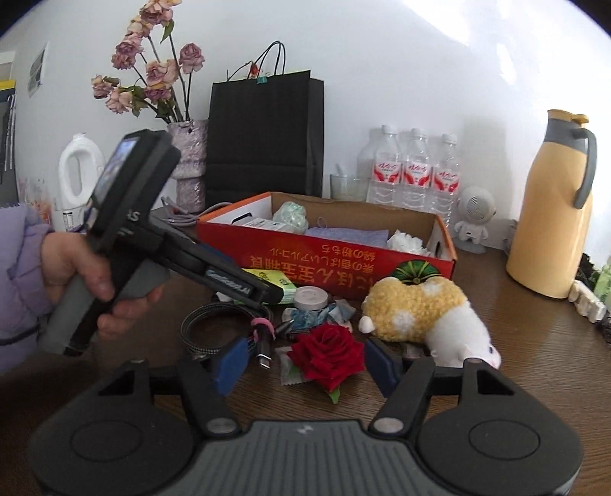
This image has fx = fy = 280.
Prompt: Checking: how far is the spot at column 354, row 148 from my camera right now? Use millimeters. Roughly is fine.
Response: It's 590 millimeters away.

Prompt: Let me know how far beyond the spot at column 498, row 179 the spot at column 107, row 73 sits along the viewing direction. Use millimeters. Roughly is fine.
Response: It's 153 millimeters farther away.

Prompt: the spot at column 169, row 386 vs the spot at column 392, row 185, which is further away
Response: The spot at column 392, row 185 is the farther one.

